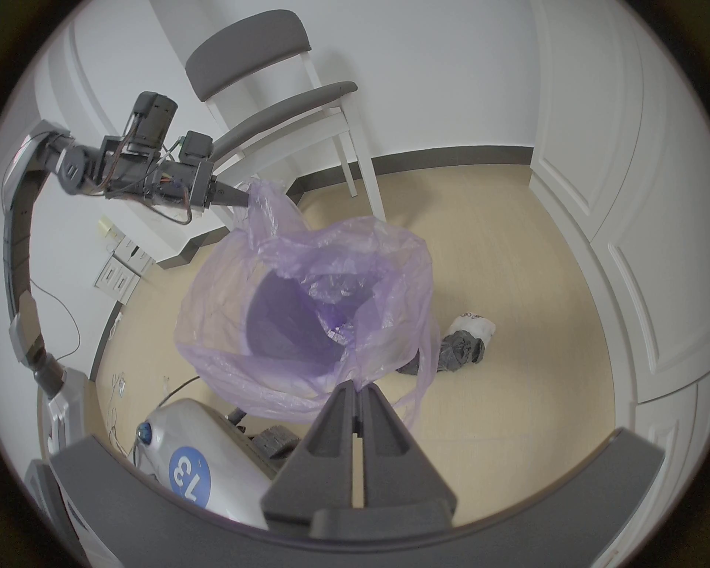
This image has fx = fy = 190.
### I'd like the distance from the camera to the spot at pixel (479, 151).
That's 65.3 cm.

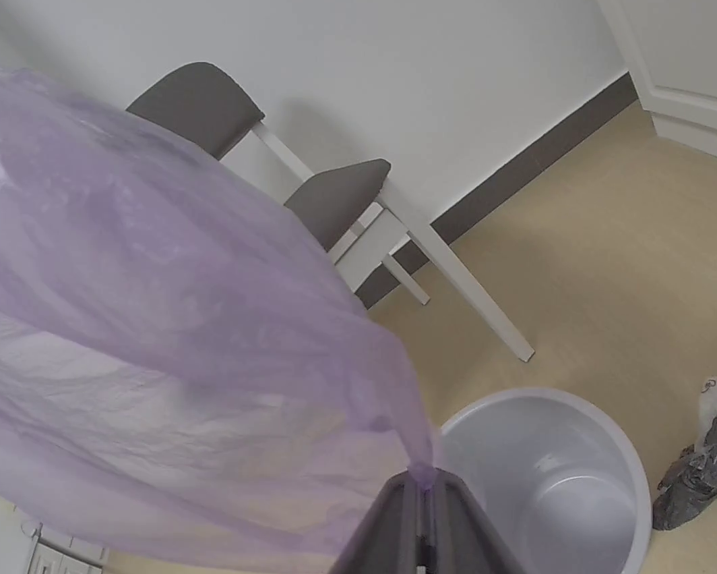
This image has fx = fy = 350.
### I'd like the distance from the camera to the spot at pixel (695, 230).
That's 44.0 cm.

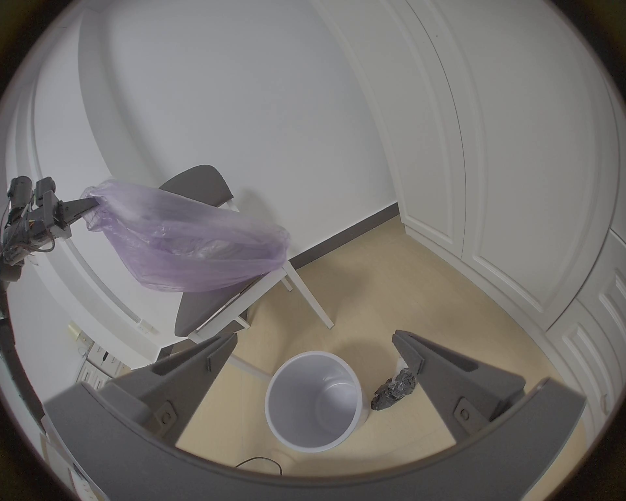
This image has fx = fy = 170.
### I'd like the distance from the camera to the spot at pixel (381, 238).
That's 96.3 cm.

